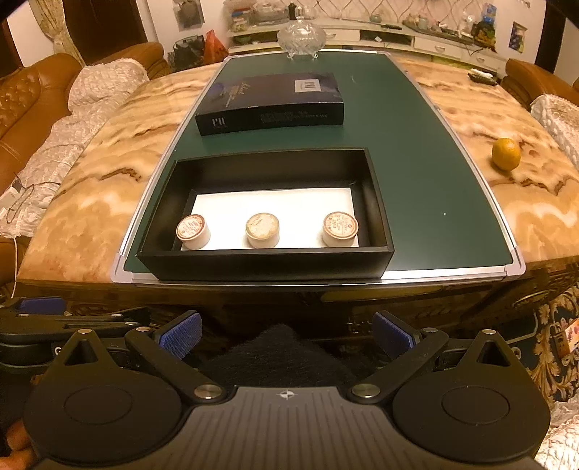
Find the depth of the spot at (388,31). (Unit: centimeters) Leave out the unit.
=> 146.4
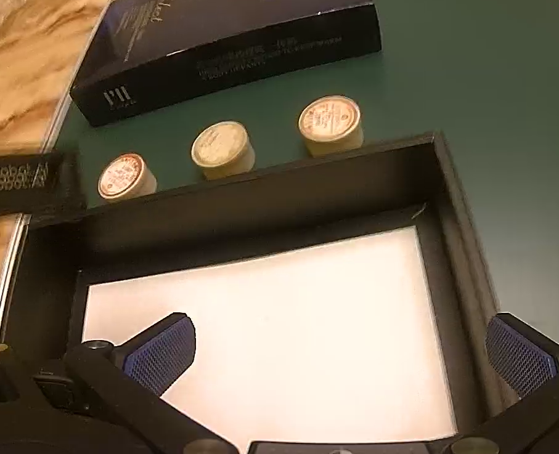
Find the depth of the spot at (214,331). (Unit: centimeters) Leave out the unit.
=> 26.4
